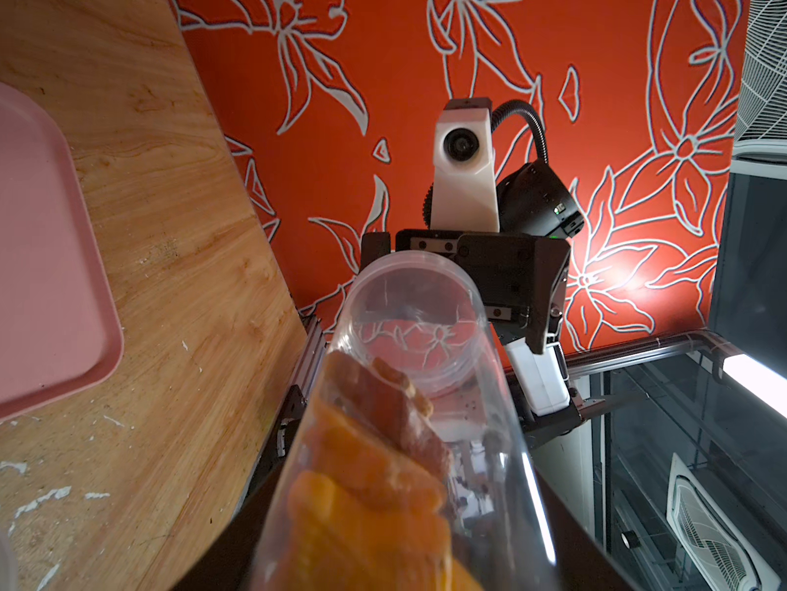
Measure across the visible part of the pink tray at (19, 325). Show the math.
True span ≈ 22.5 cm
Edge pixels: (21, 93), (21, 412)
Apparent span = 412 - 93 = 319 px
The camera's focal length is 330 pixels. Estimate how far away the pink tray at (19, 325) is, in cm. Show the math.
Distance = focal length · true span / apparent span = 330 · 22.5 / 319 = 23.3 cm
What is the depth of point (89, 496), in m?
0.249
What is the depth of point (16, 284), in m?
0.233
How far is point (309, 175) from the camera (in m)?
0.676
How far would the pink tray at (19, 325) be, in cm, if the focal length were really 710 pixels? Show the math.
Distance = focal length · true span / apparent span = 710 · 22.5 / 319 = 50.1 cm
